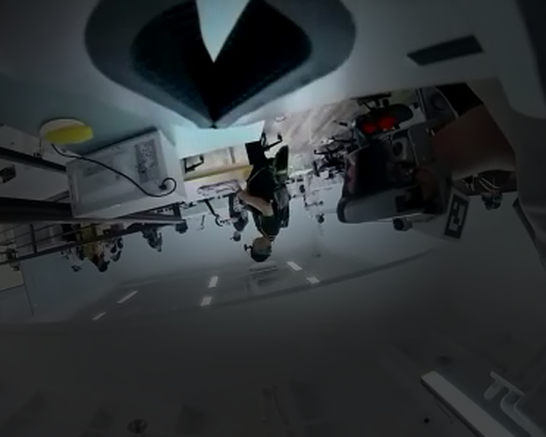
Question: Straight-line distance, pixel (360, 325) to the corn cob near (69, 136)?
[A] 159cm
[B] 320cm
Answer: [B] 320cm

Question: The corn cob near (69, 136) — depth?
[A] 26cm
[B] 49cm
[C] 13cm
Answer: [B] 49cm

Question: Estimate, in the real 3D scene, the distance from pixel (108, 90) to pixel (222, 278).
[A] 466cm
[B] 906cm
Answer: [A] 466cm

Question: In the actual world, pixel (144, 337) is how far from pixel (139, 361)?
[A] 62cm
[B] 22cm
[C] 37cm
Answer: [C] 37cm

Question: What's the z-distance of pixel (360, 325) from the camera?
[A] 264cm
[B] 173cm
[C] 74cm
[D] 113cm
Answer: [A] 264cm

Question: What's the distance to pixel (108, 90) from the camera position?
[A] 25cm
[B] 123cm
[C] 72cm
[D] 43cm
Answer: [D] 43cm

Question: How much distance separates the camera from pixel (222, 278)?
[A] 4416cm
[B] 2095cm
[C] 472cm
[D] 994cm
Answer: [C] 472cm

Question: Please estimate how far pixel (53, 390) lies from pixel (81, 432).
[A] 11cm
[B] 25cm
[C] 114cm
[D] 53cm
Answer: [C] 114cm

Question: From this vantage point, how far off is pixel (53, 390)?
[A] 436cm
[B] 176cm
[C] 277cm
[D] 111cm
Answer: [B] 176cm

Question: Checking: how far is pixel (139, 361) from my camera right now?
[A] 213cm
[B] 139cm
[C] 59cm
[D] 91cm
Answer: [A] 213cm

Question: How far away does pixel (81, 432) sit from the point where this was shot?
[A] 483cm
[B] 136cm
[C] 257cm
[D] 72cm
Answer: [B] 136cm

